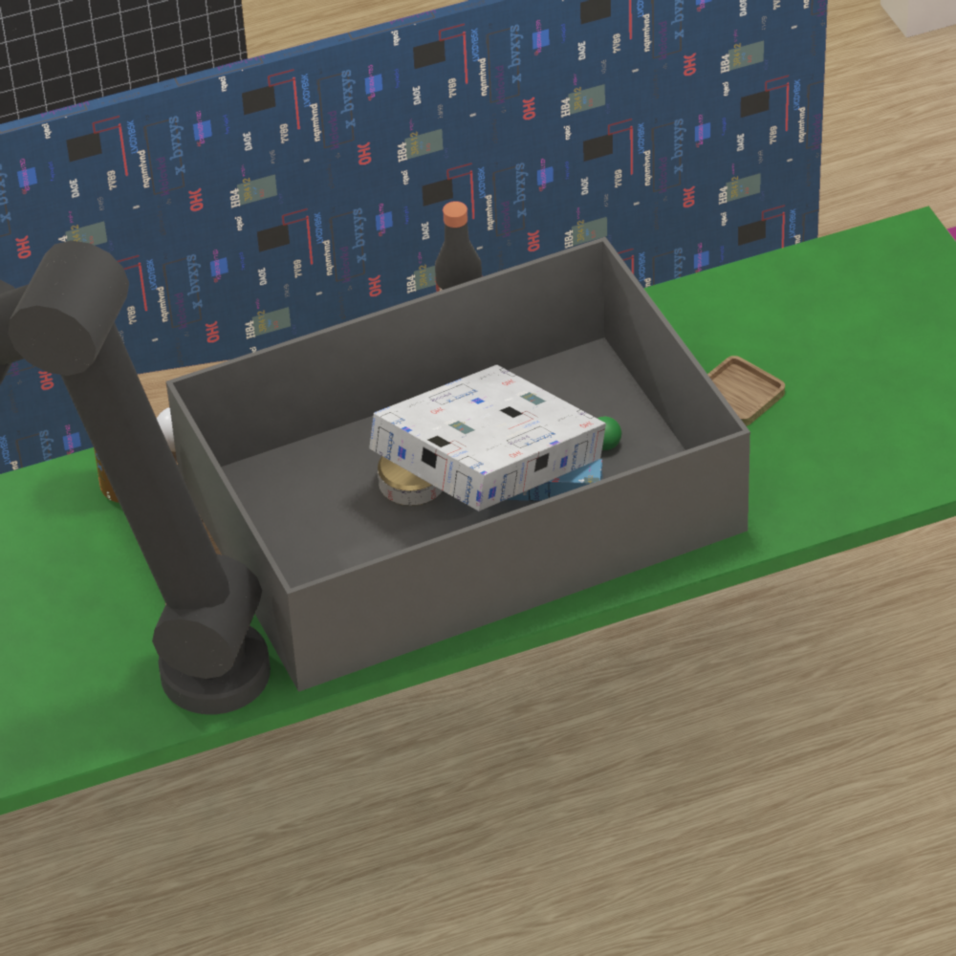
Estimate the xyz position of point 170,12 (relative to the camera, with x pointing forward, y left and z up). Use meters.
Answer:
(5.515, 0.491, 0.743)

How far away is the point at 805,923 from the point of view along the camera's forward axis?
16.287ft

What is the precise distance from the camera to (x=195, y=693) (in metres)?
4.064

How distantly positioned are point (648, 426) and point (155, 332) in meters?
0.794

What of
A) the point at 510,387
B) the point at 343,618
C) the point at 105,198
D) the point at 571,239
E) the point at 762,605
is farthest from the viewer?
the point at 762,605

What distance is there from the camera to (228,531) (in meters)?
4.182

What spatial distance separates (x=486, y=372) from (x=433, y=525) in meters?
0.216

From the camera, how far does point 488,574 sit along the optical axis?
4.111 meters

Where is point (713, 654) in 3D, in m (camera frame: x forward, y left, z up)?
(5.339, -0.364, -0.273)

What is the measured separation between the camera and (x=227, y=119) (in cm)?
460.1

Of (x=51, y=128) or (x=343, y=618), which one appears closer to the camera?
(x=343, y=618)

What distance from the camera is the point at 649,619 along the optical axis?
212.39 inches

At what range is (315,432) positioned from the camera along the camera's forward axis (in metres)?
4.407

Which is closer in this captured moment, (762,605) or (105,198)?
(105,198)

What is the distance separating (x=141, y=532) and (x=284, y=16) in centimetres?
276.3

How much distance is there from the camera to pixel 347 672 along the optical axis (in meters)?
4.119

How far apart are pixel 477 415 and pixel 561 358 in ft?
0.894
